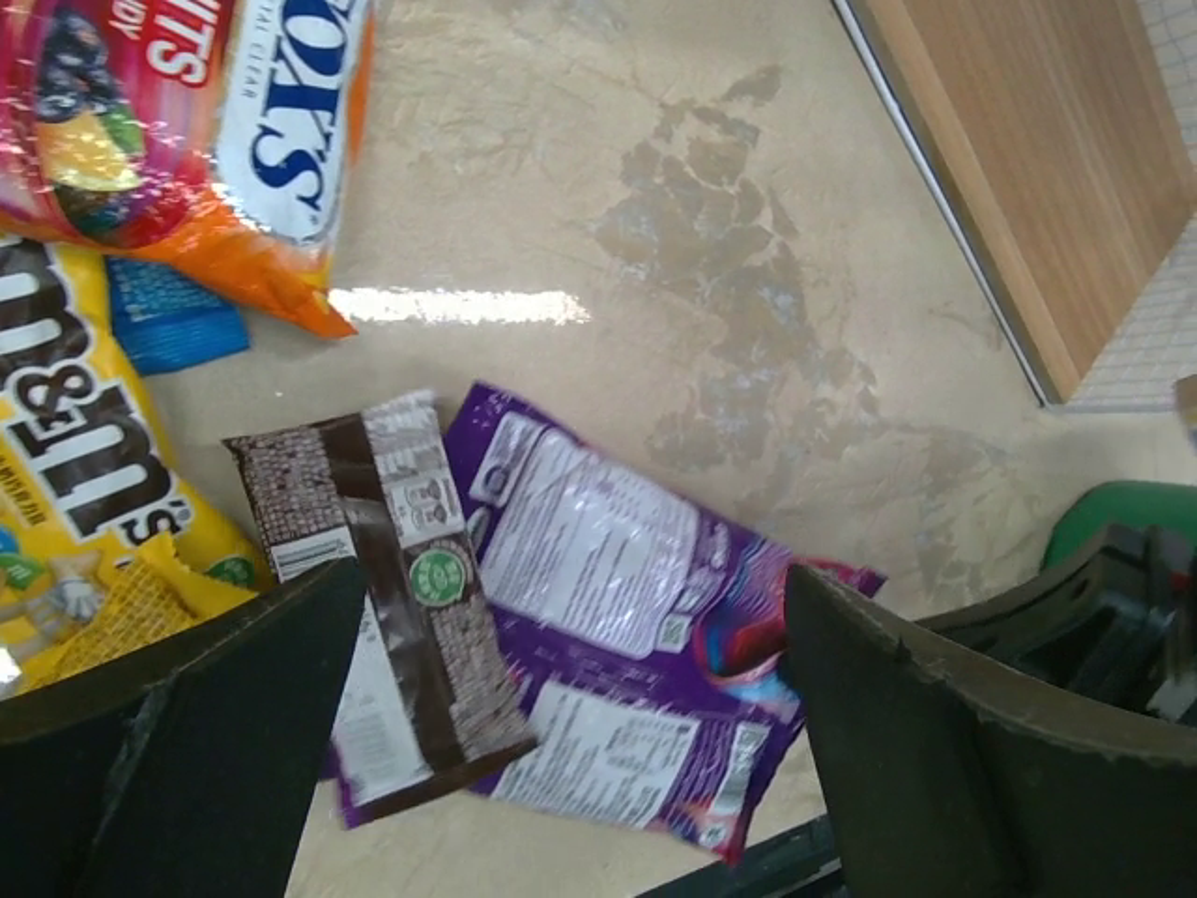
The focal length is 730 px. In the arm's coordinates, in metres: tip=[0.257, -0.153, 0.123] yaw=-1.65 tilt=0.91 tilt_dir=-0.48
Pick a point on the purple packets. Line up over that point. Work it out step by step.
Purple packets: at (599, 564)
Where the gripper would land: (467, 531)
Error right in the picture ~ 0.044 m
Error up in the picture ~ -0.014 m
Picture right, in the arm's axes = (cos(yaw), sin(yaw)) = (cos(-1.65), sin(-1.65)) = (-0.079, -0.997)
Picture up, in the arm's axes = (-sin(yaw), cos(yaw)) = (0.997, -0.079)
Move = error right * picture right + error up * picture up = 0.044 * (-0.079, -0.997) + (-0.014) * (0.997, -0.079) = (-0.017, -0.043) m
New position = tip + move = (0.257, -0.153) + (-0.017, -0.043) = (0.240, -0.196) m
Distance to move = sqrt((-0.017)**2 + (-0.043)**2) = 0.046 m
Lined up already (within 0.02 m)? 0.046 >= 0.02, so no
